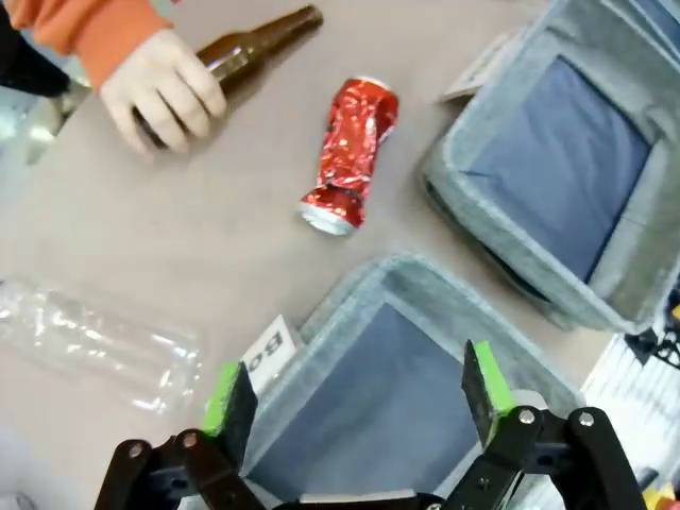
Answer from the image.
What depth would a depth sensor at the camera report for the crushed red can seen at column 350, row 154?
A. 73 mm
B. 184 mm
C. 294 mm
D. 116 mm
C.

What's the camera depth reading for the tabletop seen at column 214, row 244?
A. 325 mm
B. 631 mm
A.

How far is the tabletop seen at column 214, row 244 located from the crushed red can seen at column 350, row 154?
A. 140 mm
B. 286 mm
A.

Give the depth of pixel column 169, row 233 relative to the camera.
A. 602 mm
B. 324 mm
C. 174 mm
B.

